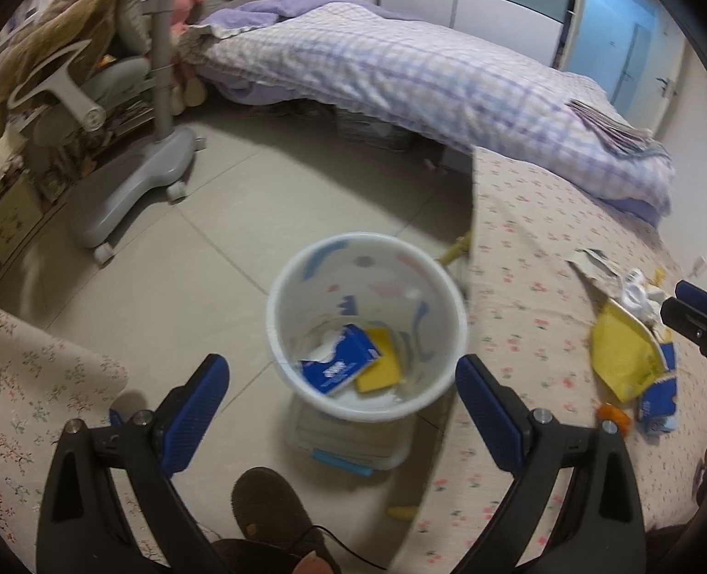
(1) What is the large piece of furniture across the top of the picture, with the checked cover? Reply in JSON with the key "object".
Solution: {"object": "bed"}
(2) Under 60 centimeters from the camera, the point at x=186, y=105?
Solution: No.
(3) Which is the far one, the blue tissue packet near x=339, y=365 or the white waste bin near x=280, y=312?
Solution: The blue tissue packet.
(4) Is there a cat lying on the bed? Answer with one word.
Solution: No
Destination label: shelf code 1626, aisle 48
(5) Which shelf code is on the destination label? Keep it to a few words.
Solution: Shelf code 1626
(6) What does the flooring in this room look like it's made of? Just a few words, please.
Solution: Pale, glossy tiles
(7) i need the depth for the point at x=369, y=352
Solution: 36.0 centimeters.
